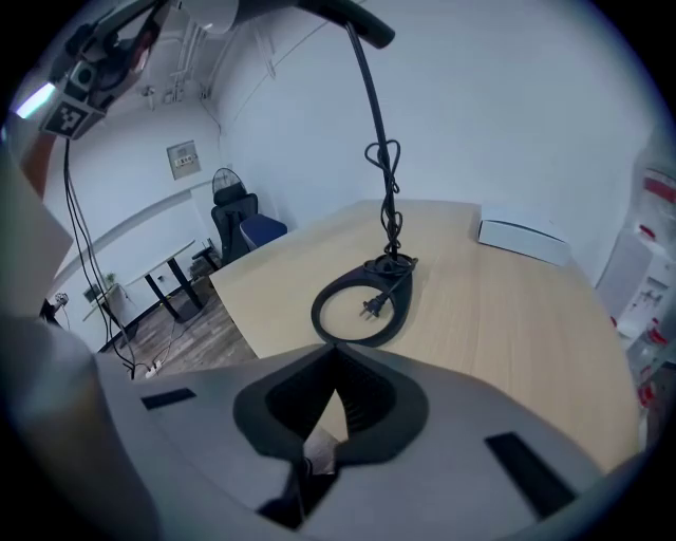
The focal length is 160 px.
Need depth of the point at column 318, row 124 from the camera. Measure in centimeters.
93.7 cm
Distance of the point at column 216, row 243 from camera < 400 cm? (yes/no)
yes
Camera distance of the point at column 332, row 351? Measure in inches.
3.8 in
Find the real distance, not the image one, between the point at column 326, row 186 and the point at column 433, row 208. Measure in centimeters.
86.2 cm
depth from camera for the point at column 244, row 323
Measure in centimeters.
26.1 cm
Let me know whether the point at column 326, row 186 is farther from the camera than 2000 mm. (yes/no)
no
